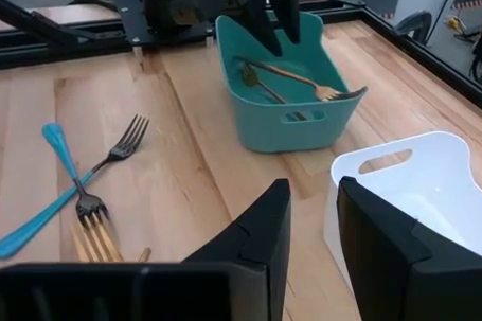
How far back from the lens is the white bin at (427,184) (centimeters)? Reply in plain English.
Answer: It's 34.3 cm away.
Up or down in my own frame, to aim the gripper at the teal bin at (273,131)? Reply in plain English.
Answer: In the end effector's frame, pointing straight at the teal bin at (273,131) requires the gripper to move down.
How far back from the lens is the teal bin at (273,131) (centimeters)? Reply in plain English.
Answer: It's 35.4 cm away.
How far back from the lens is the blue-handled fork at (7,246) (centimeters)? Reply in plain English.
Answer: It's 27.3 cm away.
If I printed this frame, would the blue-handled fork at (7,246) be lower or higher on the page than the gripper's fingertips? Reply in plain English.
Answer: The blue-handled fork at (7,246) is lower in the frame.
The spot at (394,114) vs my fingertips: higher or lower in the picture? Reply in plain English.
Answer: In the picture, the spot at (394,114) appears higher than the fingertips.
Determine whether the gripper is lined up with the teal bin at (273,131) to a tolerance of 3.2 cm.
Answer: nope
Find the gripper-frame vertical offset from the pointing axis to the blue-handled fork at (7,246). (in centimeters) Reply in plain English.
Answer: Moving 12.6 cm down aligns it.
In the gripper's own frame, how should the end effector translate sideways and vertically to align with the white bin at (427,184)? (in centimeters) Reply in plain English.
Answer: Go 13.2 cm to the right and 11.5 cm down.
